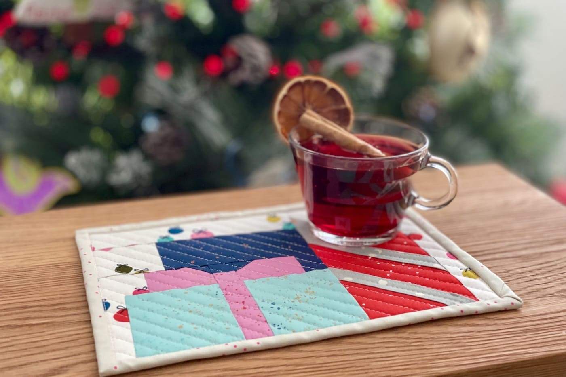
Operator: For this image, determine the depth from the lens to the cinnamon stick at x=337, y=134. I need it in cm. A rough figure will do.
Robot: 57cm.
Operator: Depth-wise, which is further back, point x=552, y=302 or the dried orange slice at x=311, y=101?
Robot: The dried orange slice at x=311, y=101.
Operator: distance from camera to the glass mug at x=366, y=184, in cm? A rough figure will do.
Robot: 54cm.
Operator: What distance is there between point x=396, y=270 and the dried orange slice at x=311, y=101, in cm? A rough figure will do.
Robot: 13cm.
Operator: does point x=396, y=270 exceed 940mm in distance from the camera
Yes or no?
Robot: No.
